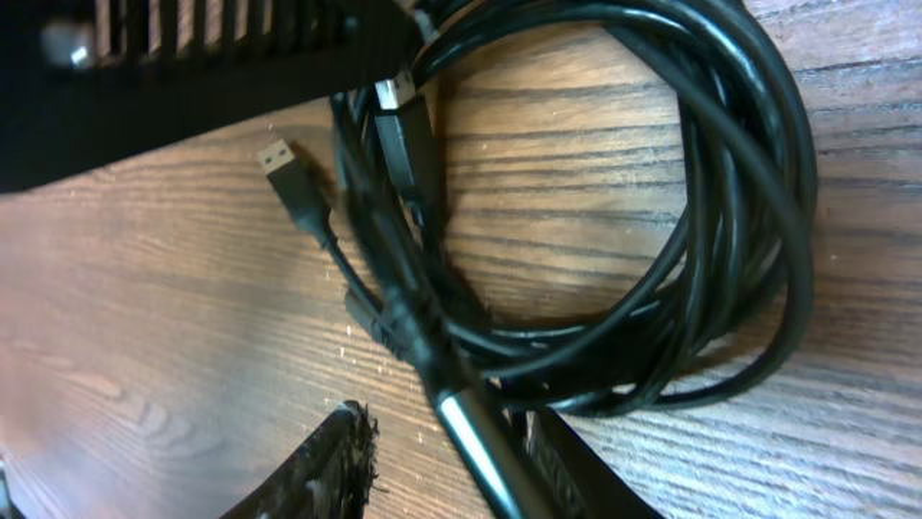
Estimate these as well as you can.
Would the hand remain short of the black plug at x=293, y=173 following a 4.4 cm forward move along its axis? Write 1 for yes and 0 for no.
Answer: 1
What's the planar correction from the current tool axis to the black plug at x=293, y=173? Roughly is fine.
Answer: It's 0.06 m to the left and 0.03 m up.
